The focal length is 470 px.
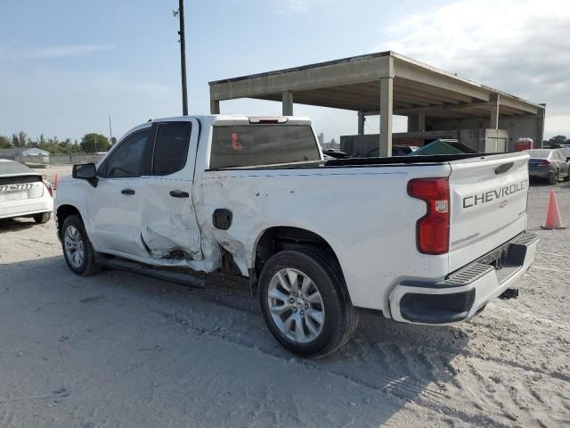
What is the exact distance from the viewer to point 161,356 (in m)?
3.88

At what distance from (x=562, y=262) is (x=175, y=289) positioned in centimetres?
502

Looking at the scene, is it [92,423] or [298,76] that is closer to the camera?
[92,423]

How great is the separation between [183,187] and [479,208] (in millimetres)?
2691

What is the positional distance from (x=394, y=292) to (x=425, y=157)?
202 centimetres

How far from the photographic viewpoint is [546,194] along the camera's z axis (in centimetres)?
1477

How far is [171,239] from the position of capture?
4871 mm

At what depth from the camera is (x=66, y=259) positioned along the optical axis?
654 centimetres

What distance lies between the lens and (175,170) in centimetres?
479

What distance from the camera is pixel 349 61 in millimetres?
19828

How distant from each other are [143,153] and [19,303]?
217cm

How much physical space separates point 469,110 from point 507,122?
12.0 metres

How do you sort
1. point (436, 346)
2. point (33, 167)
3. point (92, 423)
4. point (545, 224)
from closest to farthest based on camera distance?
point (92, 423) → point (436, 346) → point (545, 224) → point (33, 167)

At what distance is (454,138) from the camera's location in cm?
2769

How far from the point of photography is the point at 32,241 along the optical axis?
8797mm

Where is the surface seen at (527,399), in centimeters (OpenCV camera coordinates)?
(158, 120, 309)

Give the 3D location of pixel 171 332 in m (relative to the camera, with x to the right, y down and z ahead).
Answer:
(-1.05, 1.09, 4.38)

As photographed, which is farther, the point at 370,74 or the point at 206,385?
the point at 370,74

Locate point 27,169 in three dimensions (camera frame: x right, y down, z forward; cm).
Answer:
(-556, -95, 1024)

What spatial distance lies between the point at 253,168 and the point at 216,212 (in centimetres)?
53

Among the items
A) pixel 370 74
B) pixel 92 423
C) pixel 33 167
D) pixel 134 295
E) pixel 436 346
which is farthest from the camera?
pixel 33 167

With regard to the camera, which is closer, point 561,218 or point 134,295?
point 134,295

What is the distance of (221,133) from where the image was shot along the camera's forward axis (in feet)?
15.8
